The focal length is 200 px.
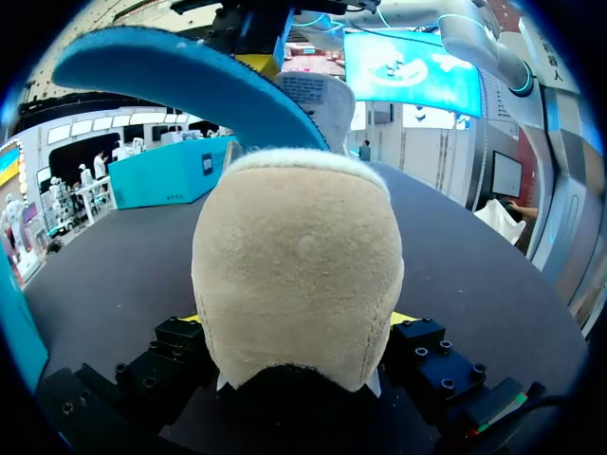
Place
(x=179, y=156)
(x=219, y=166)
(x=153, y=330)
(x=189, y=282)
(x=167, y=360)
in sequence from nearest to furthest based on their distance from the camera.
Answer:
(x=167, y=360), (x=153, y=330), (x=189, y=282), (x=179, y=156), (x=219, y=166)

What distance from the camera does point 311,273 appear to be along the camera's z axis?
0.161 feet

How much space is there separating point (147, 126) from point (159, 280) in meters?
7.288

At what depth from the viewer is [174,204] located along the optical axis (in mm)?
395

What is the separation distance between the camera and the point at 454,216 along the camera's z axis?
325 millimetres

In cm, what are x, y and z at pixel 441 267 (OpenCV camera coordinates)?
(16.0, 4.1, 18.7)

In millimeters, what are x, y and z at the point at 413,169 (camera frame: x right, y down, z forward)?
(2571, -1455, 3975)

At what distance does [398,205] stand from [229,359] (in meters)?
0.395

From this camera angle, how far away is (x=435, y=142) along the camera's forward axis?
2971 millimetres

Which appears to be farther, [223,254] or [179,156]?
[179,156]

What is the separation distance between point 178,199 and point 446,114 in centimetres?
401.1

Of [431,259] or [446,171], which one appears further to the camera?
[446,171]

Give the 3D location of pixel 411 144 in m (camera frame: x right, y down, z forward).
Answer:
(2.537, -2.033, 3.846)

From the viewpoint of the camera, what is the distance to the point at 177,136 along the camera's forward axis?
4719 mm

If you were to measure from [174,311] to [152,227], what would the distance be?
233 millimetres

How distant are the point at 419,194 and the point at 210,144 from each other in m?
0.556

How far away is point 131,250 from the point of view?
0.724ft

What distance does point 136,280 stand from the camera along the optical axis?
6.57 inches

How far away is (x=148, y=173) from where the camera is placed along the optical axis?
35.5 centimetres

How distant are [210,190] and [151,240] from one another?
26.3 centimetres

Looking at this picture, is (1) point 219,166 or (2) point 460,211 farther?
(1) point 219,166

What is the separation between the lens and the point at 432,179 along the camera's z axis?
10.880 feet

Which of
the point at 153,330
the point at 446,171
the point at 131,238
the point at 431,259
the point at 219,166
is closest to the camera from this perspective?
the point at 153,330
